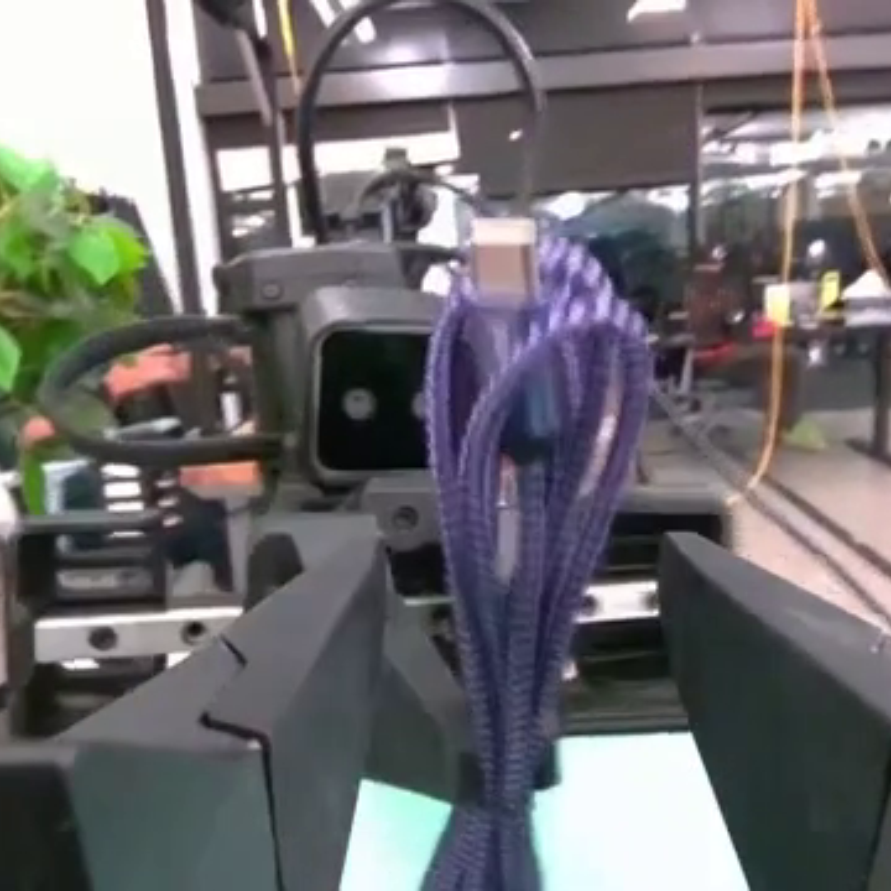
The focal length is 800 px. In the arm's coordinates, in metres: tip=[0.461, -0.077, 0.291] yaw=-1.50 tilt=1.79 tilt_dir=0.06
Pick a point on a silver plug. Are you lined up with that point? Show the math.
Silver plug: at (503, 248)
Going straight down, the gripper lands at: (541, 580)
Gap right in the picture ≈ -0.004 m
Gap up in the picture ≈ 0.000 m
Picture right, in the arm's axes = (cos(yaw), sin(yaw)) = (cos(-1.50), sin(-1.50)) = (0.071, -0.997)
Picture up, in the arm's axes = (-sin(yaw), cos(yaw)) = (0.997, 0.071)
Move = gap right × picture right + gap up × picture up = -0.004 × (0.071, -0.997) + 0.000 × (0.997, 0.071) = (0.000, 0.004) m
Goal = tip + move = (0.461, -0.077) + (0.000, 0.004) = (0.461, -0.073) m
Length of the move = √(0.000² + 0.004²) = 0.004 m
Lined up (within 0.02 m)? 0.004 < 0.02, so yes
